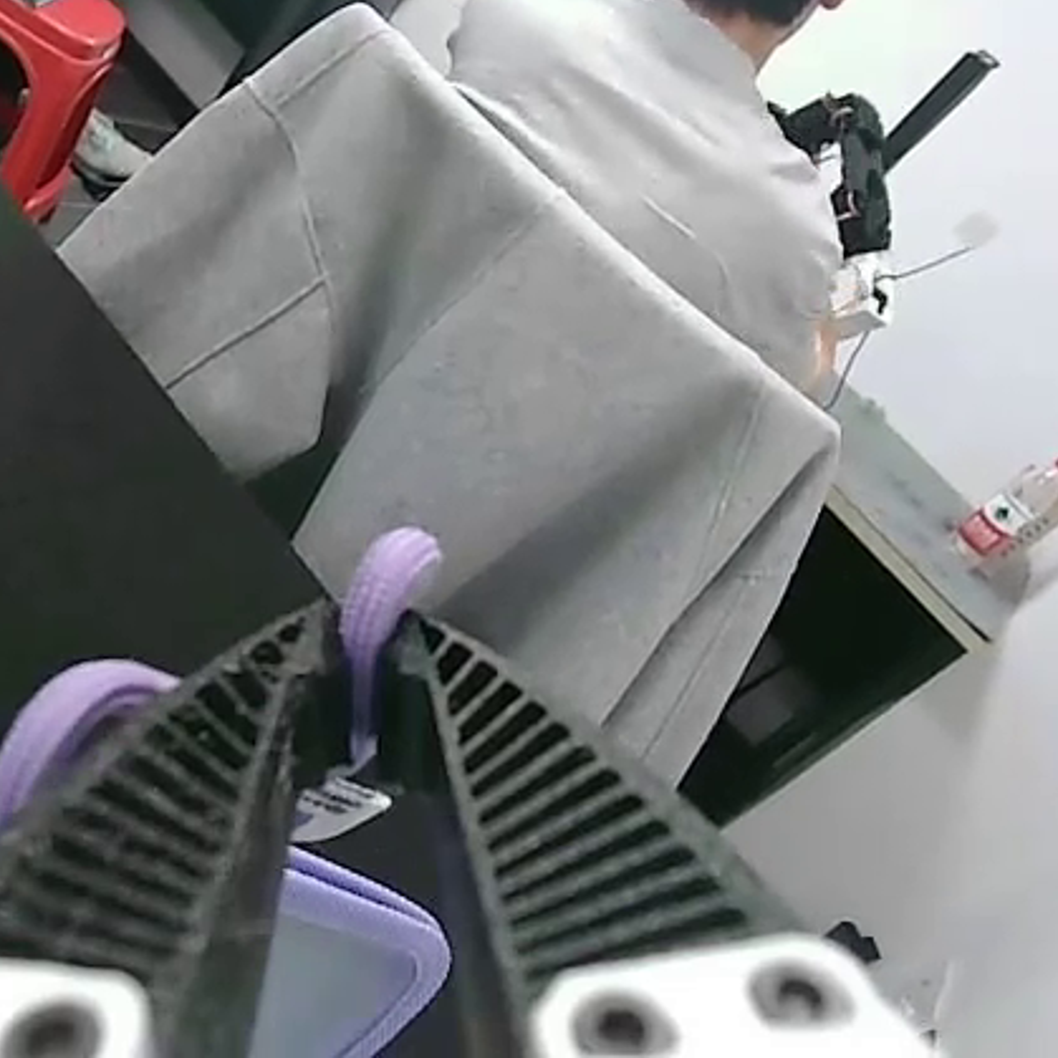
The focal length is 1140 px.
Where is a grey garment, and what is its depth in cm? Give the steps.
Position in the image: (342, 248)
Edge pixels: (173, 142), (748, 654)
Apparent span = √((748 - 173)² + (654 - 142)²) = 770 px
Actual span ≈ 55.8 cm
Depth = focal length × actual span / apparent span = 1140 × 55.8 / 770 = 82.6 cm
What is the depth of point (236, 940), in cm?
9.5
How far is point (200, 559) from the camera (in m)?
0.626
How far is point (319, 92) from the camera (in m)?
0.759
